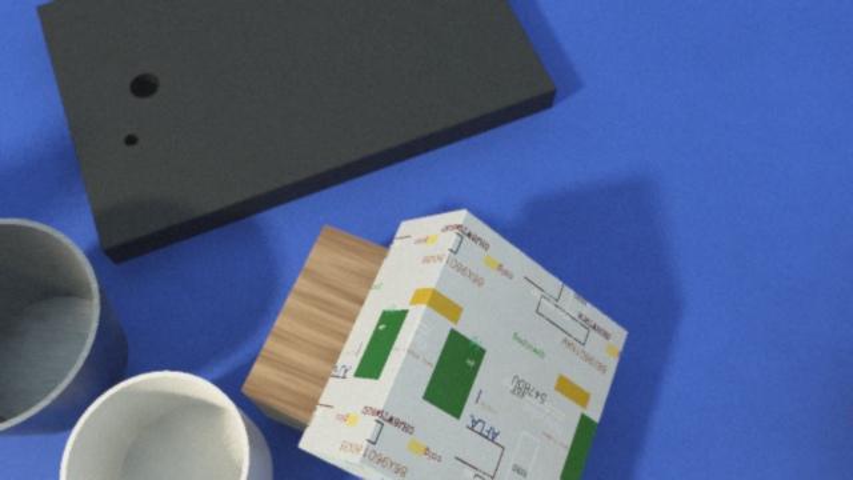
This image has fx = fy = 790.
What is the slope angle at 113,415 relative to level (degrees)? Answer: 89
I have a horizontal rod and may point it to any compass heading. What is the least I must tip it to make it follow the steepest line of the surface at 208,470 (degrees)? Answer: 0
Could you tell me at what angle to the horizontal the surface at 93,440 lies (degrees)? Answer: 89
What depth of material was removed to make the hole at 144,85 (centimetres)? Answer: 1
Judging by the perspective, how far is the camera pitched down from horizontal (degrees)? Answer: 67
